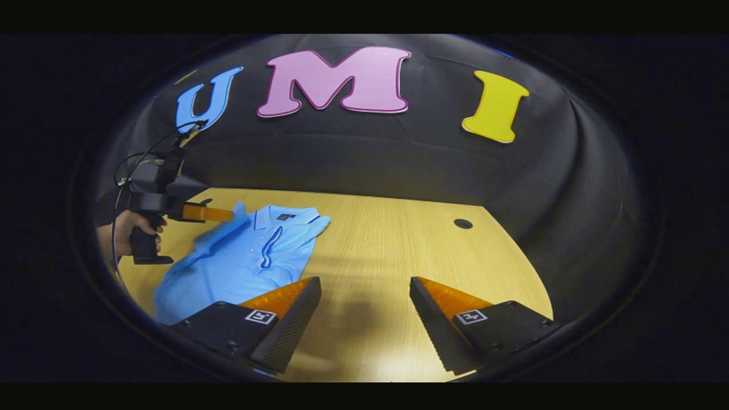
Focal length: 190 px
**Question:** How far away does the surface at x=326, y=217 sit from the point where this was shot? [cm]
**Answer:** 44.6

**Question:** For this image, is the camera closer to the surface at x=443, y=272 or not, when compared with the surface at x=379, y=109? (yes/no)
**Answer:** Yes

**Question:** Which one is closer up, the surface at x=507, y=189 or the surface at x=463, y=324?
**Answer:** surface at x=463, y=324

